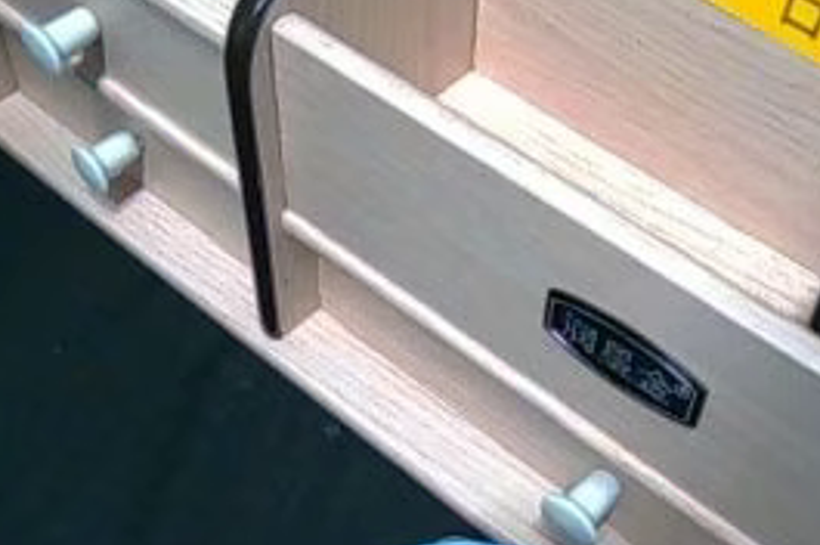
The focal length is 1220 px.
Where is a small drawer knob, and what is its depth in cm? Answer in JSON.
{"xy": [580, 512], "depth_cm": 22.4}
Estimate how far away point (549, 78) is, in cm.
24.9
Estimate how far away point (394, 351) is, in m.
0.26
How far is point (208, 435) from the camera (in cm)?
26.1
